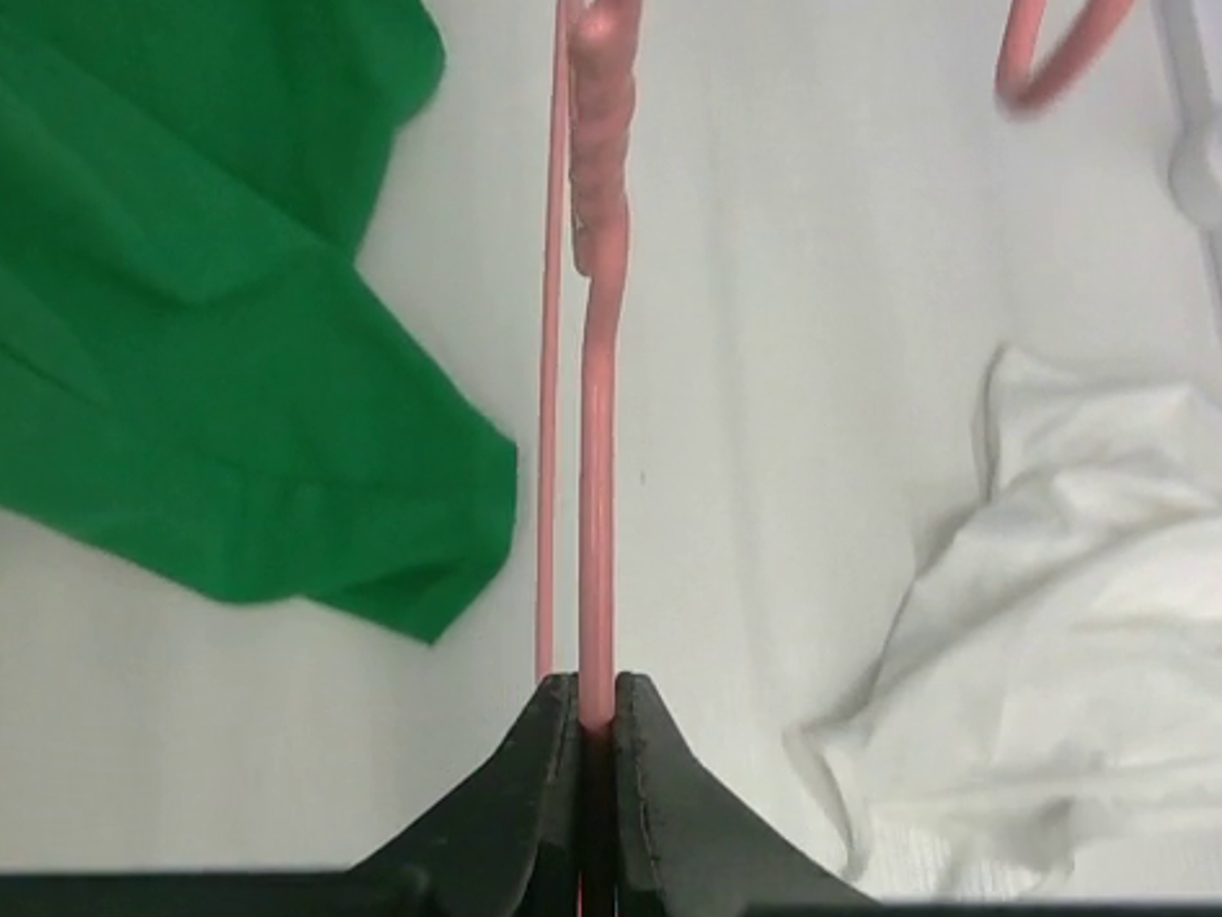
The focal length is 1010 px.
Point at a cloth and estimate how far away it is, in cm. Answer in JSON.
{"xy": [1156, 639], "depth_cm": 43.8}
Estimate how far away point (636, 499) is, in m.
0.454
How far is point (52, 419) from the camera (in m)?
0.277
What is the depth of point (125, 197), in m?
0.364
